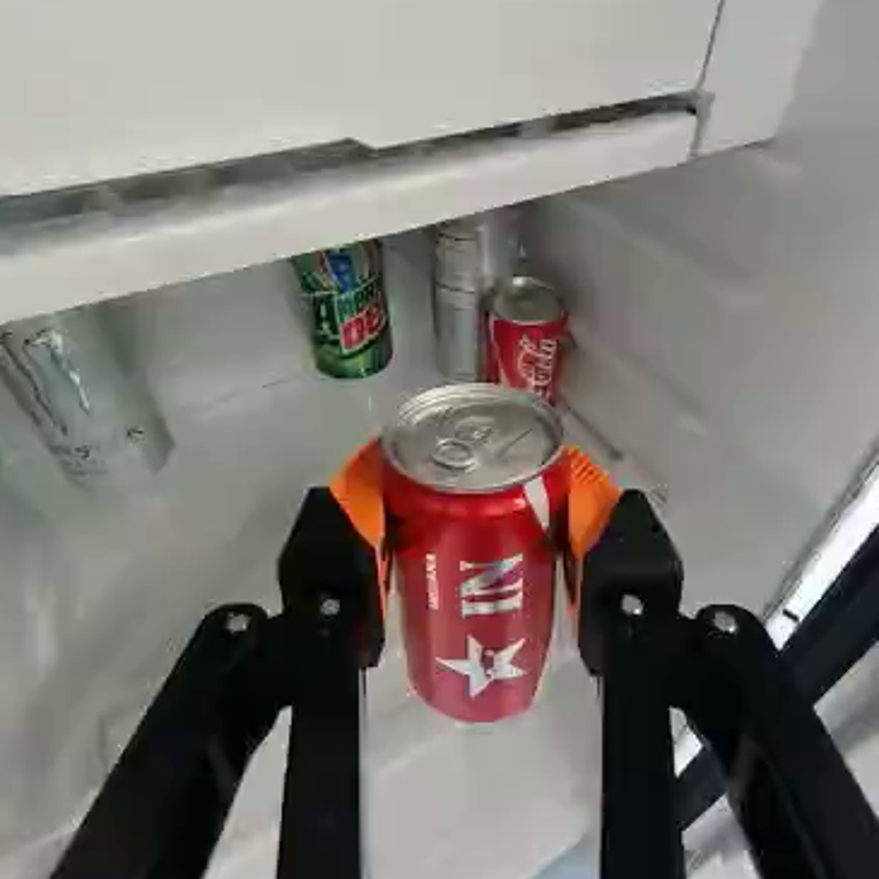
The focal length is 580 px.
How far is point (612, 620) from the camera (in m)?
0.125
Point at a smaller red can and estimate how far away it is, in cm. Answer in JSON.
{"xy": [528, 343], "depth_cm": 37.3}
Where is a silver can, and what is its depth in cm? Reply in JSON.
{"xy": [73, 393], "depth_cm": 32.4}
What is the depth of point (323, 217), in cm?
15.4
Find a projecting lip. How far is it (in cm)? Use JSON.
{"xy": [287, 234], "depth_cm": 15.3}
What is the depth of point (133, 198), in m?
0.131
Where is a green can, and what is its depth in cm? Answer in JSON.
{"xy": [340, 309], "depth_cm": 41.5}
